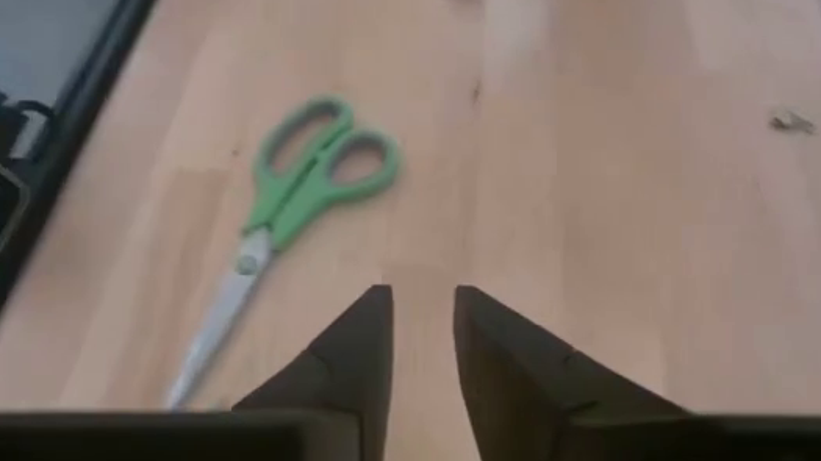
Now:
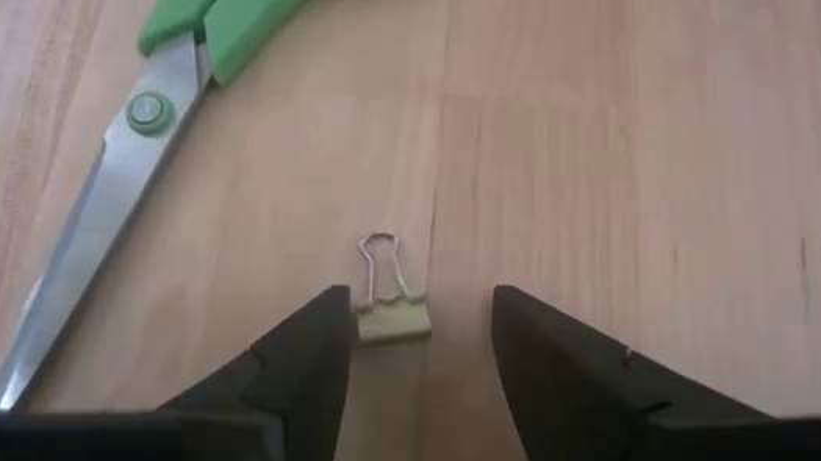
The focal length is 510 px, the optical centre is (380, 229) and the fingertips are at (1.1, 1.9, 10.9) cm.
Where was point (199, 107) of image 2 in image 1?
[269, 261]
